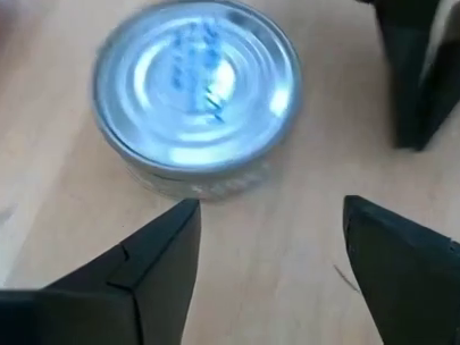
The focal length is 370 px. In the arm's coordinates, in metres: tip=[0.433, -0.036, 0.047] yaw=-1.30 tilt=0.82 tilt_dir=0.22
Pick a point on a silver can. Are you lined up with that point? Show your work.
Silver can: pixel (195, 90)
Spot straight below the gripper: (255, 241)
Error right in the picture ~ -0.025 m
Error up in the picture ~ 0.046 m
Picture right, in the arm's axes = (cos(yaw), sin(yaw)) = (cos(-1.30), sin(-1.30)) = (0.267, -0.964)
Picture up, in the arm's axes = (-sin(yaw), cos(yaw)) = (0.964, 0.267)
Move = error right * picture right + error up * picture up = -0.025 * (0.267, -0.964) + 0.046 * (0.964, 0.267) = (0.038, 0.036) m
New position = tip + move = (0.433, -0.036) + (0.038, 0.036) = (0.471, 0.000) m
Distance to move = sqrt(0.038**2 + 0.036**2) = 0.052 m
Lined up (within 0.02 m)? 0.052 >= 0.02, so no
